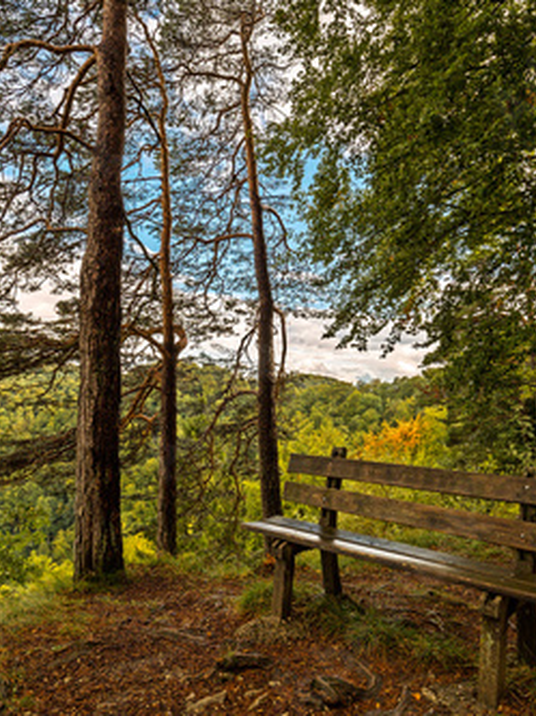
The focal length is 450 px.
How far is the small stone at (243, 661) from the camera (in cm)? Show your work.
Endpoints: (217, 661), (271, 661)
Real span ≈ 33.8 cm
Apparent span = 271 - 217 = 54 px
Depth = focal length * real span / apparent span = 450 * 33.8 / 54 = 281.7 cm
